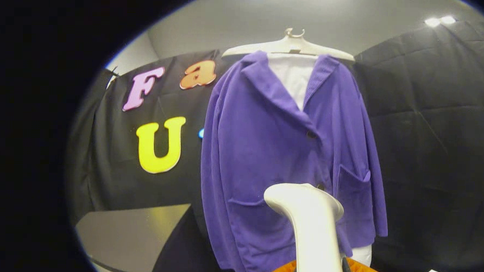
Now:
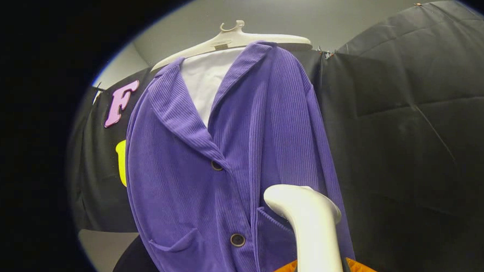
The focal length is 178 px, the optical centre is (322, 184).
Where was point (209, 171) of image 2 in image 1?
[305, 139]
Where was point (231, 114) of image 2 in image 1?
[318, 105]
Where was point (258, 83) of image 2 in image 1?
[332, 87]
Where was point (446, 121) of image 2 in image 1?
[440, 123]
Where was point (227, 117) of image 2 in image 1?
[316, 107]
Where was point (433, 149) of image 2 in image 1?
[430, 143]
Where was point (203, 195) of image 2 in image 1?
[298, 156]
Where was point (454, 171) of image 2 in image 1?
[446, 159]
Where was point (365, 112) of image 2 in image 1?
[376, 113]
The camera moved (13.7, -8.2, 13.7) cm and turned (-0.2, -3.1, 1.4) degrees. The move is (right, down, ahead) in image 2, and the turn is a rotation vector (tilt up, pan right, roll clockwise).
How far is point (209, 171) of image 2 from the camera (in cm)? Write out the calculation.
Match in image 1: (305, 139)
Lens distortion: too large to triangulate
Depth ≈ 20.9 cm
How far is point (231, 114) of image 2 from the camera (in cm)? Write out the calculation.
Match in image 1: (318, 105)
Lens distortion: too large to triangulate
Depth ≈ 21.2 cm
